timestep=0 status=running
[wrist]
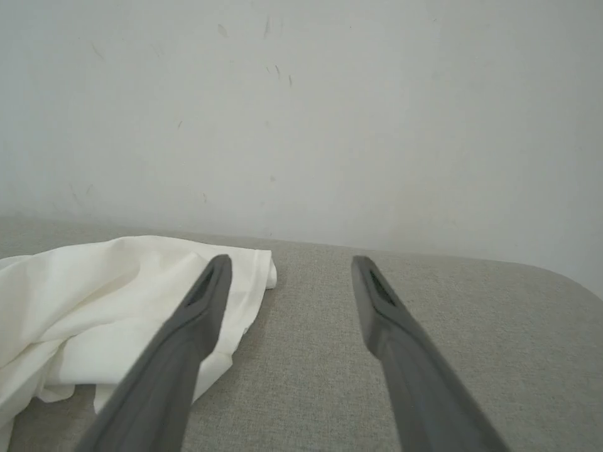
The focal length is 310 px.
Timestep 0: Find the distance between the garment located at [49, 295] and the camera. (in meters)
about 0.207 m

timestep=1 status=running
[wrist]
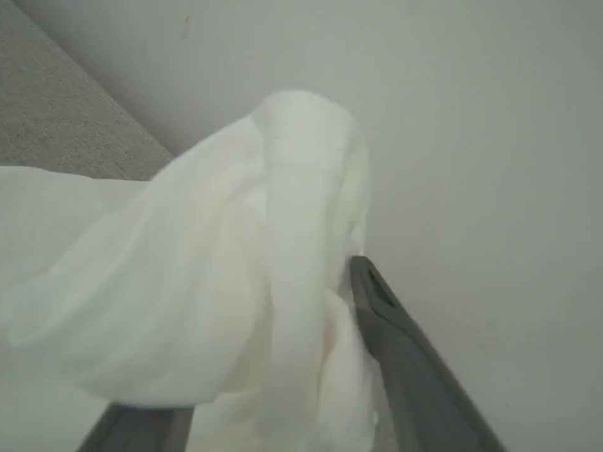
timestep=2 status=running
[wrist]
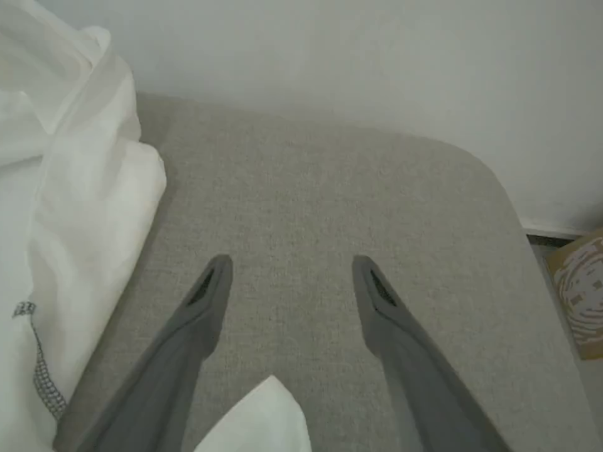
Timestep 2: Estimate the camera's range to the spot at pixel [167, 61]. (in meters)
about 0.385 m

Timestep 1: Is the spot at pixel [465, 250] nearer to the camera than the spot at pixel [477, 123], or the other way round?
the spot at pixel [477, 123]

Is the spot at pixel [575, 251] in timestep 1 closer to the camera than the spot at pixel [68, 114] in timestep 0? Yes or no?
yes

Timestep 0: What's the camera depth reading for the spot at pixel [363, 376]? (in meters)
about 0.227 m

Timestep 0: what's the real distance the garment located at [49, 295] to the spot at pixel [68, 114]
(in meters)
about 0.435 m

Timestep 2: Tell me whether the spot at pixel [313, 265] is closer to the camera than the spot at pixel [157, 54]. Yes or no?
yes

